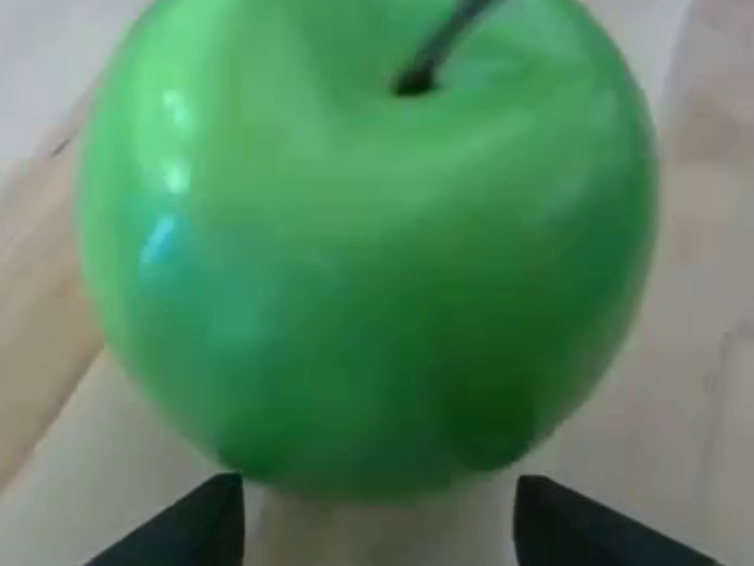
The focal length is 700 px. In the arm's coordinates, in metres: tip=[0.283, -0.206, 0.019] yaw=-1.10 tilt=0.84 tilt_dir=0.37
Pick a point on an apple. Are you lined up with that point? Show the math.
Apple: pixel (367, 183)
Where the gripper would land if lowered vertically: (383, 507)
Error right in the picture ~ -0.011 m
Error up in the picture ~ 0.020 m
Picture right, in the arm's axes = (cos(yaw), sin(yaw)) = (cos(-1.10), sin(-1.10)) = (0.454, -0.891)
Picture up, in the arm's axes = (-sin(yaw), cos(yaw)) = (0.891, 0.454)
Move = error right * picture right + error up * picture up = -0.011 * (0.454, -0.891) + 0.020 * (0.891, 0.454) = (0.013, 0.019) m
Goal = tip + move = (0.283, -0.206) + (0.013, 0.019) = (0.296, -0.187) m
Distance to move = sqrt(0.013**2 + 0.019**2) = 0.023 m
Lined up (within 0.02 m)? 0.023 >= 0.02, so no
